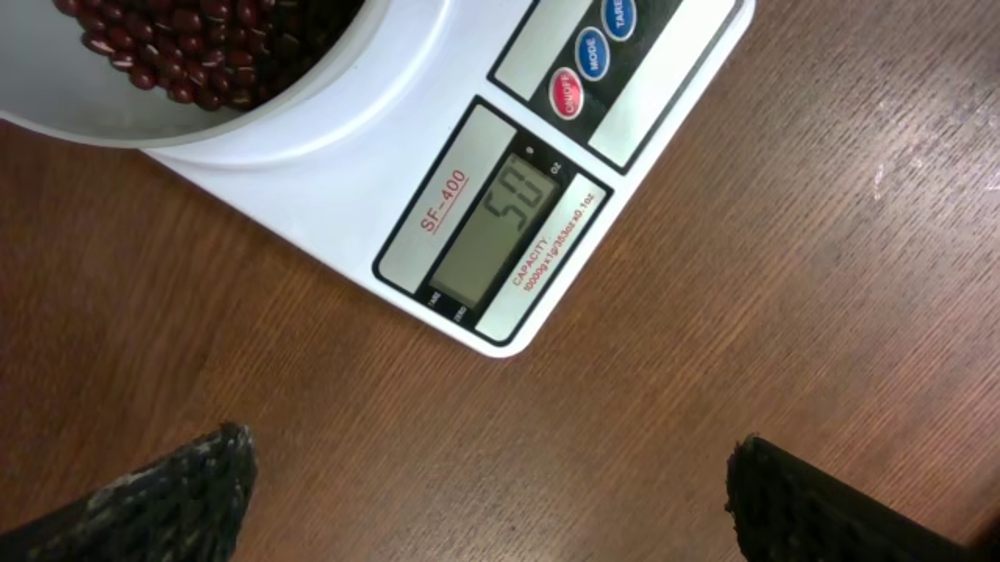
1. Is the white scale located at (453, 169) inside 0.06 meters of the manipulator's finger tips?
No.
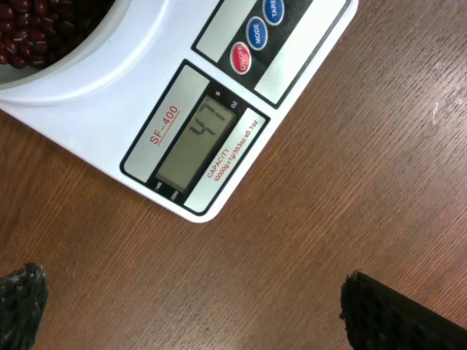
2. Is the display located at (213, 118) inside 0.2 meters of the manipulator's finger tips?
Yes.
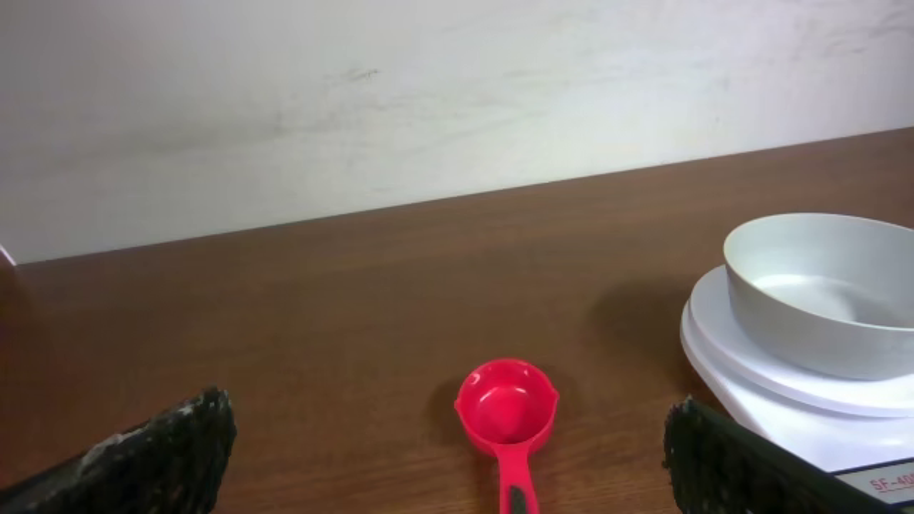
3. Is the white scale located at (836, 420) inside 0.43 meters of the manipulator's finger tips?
Yes.
